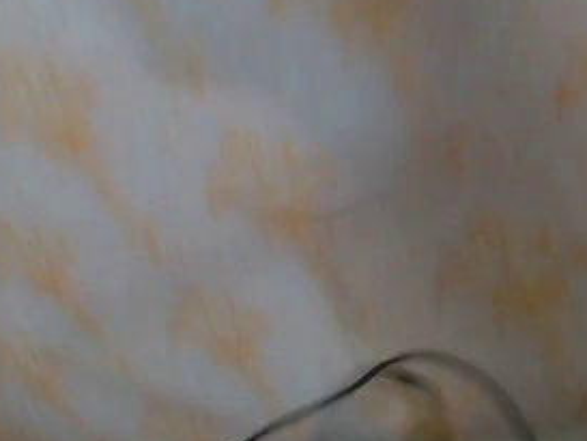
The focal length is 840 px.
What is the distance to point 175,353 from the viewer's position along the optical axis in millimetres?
406

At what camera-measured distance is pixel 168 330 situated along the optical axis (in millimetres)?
395

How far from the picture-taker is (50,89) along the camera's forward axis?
0.321 meters

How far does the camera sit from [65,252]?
15.14 inches

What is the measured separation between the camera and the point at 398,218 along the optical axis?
302 millimetres

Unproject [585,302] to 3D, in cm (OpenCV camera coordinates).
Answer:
(10.5, 2.9, 29.8)

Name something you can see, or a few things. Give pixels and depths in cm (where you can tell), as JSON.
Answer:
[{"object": "back wall", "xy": [278, 18], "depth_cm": 26.6}, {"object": "thin dark cable", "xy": [364, 379]}]

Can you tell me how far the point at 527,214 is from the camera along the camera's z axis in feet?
0.924

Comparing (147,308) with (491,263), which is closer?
(491,263)

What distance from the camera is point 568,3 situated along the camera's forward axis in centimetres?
23.0

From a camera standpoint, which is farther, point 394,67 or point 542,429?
point 542,429

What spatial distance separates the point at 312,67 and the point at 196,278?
12.6 cm

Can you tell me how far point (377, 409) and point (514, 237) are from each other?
0.413ft

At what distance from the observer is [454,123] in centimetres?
26.8

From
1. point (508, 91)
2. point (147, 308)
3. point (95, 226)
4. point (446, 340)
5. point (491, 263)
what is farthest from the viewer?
point (147, 308)

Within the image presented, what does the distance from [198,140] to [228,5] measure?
0.060 metres

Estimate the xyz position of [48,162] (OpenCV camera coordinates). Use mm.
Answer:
(-100, -24, 348)

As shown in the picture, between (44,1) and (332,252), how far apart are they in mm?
139
